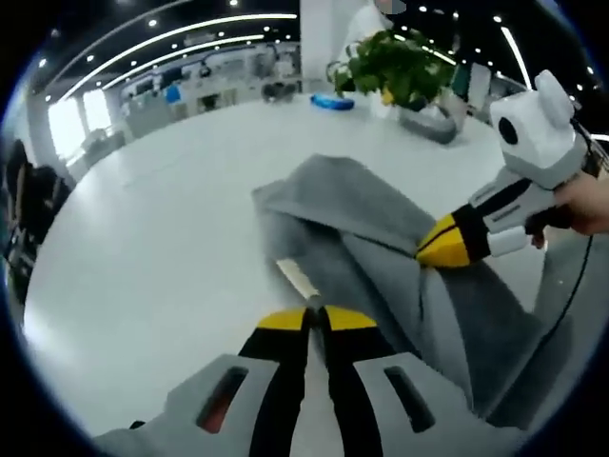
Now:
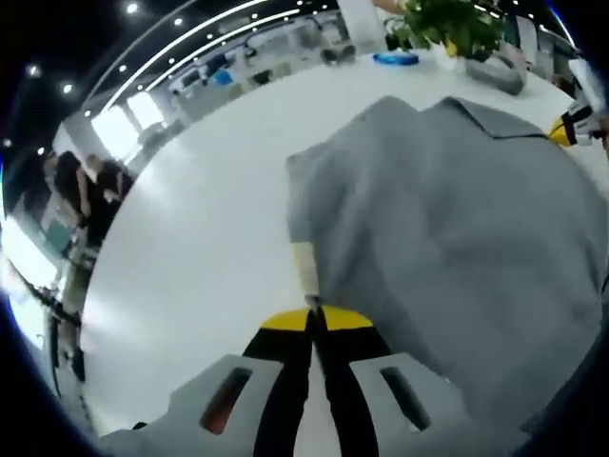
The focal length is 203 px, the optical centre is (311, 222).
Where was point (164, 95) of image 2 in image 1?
[116, 98]
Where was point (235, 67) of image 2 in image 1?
[187, 84]
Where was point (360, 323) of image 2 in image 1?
on the gripper
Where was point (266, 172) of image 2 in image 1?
[176, 221]
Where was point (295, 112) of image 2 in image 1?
[217, 154]
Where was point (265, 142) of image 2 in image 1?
[182, 184]
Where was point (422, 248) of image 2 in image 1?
hidden
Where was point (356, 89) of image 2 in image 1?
[282, 133]
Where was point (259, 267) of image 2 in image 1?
[160, 318]
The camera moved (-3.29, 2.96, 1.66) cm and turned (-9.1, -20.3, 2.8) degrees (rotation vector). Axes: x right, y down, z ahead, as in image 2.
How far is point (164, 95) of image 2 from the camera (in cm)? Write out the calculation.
In image 1: (116, 98)
Lens distortion: too large to triangulate
Depth: about 366.3 cm
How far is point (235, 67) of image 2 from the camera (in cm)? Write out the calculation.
In image 1: (187, 84)
Lens distortion: too large to triangulate
Depth: about 214.1 cm
